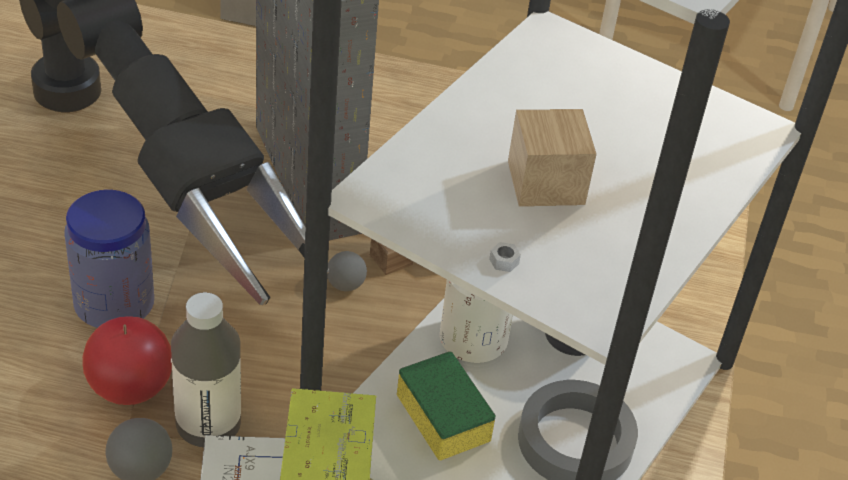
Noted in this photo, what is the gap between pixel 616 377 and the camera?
100.1cm

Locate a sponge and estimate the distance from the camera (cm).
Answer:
[445,405], 129.4 cm

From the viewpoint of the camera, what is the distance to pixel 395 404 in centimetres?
133.8

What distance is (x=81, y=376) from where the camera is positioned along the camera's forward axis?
134.3 centimetres

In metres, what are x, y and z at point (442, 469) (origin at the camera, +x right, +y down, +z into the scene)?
(0.016, 0.204, 1.290)

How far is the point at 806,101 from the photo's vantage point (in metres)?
1.184

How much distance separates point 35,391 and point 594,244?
1.818ft

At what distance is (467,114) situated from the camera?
46.64 inches

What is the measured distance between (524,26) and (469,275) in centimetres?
31.4

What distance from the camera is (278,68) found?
145.9cm

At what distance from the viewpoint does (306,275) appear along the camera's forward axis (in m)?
1.144

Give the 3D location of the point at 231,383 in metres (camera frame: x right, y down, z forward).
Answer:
(-0.166, 0.124, 1.251)

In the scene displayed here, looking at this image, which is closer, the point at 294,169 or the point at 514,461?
the point at 514,461

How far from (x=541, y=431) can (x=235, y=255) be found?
321 millimetres

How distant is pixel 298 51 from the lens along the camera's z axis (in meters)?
1.372

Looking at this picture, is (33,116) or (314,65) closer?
(314,65)

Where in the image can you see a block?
[551, 157]

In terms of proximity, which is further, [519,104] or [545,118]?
[519,104]

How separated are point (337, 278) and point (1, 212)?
35.9cm
